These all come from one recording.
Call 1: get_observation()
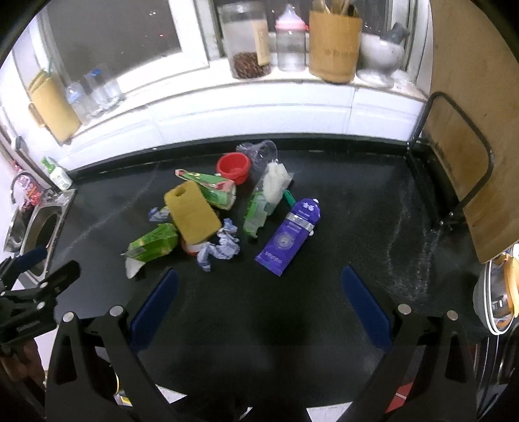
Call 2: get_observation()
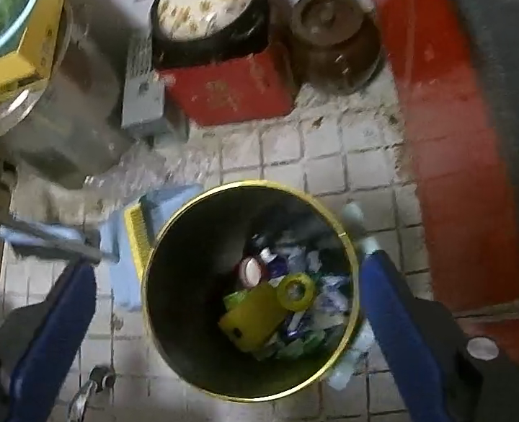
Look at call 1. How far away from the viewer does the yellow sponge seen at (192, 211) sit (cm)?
31.6 cm, roughly.
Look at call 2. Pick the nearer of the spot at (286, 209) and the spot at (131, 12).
That would be the spot at (286, 209).
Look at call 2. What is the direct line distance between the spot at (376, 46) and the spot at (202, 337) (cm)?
Estimated: 70.8 cm.
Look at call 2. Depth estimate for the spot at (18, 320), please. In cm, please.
Estimated at 8.8 cm.
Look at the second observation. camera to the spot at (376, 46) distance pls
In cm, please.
The depth is 91.0 cm.
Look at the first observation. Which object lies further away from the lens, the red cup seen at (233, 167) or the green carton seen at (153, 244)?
My answer is the red cup.
